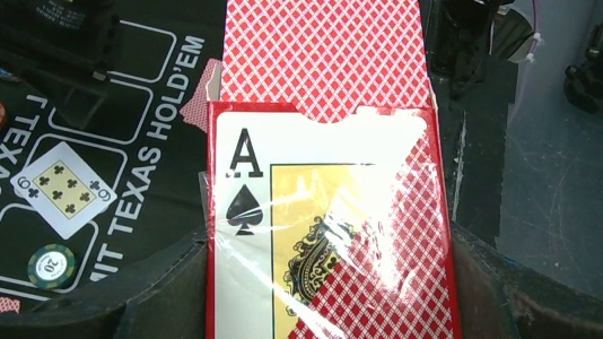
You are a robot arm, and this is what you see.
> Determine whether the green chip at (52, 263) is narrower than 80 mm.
yes
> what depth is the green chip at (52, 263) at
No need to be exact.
405 mm
